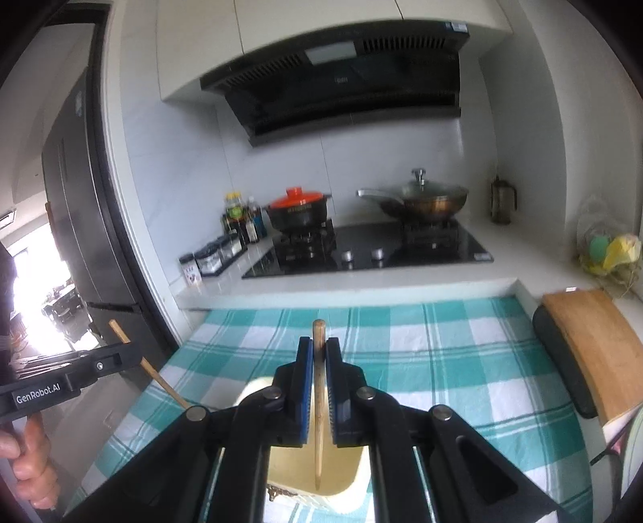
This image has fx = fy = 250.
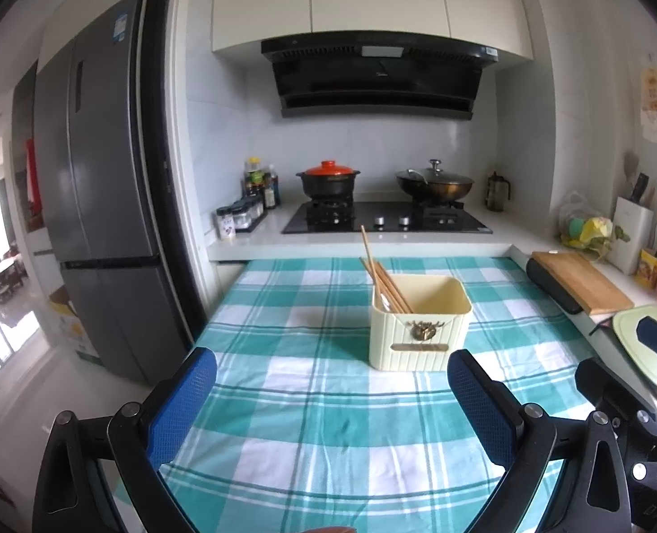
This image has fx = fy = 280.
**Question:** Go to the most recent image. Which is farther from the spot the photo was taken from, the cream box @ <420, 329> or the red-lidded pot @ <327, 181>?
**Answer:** The red-lidded pot

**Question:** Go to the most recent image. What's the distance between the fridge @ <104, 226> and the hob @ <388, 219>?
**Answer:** 1.122 m

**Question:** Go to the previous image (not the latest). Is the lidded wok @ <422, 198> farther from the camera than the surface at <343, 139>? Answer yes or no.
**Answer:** No

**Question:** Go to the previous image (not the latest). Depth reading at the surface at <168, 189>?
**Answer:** 0.734 m

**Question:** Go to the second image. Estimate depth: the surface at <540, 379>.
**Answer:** 0.366 m

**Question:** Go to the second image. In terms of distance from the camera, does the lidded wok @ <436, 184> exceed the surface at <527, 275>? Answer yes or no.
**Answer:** Yes

